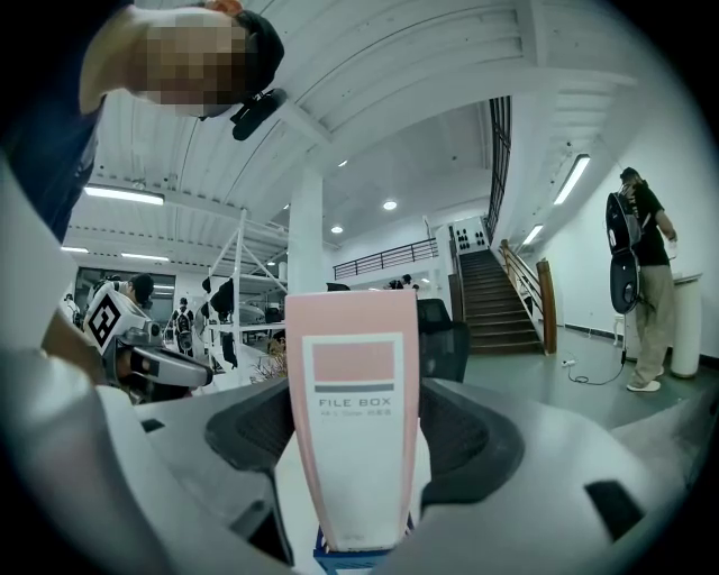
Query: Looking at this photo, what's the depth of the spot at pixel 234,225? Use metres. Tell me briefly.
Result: Approximately 2.58 m.
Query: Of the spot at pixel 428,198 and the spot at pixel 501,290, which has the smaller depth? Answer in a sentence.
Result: That would be the spot at pixel 501,290.
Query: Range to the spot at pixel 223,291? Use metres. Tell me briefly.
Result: Somewhere near 1.14 m.
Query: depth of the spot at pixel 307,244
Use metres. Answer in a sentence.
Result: I'd estimate 1.42 m.
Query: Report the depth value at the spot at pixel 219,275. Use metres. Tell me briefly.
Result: Approximately 2.30 m.
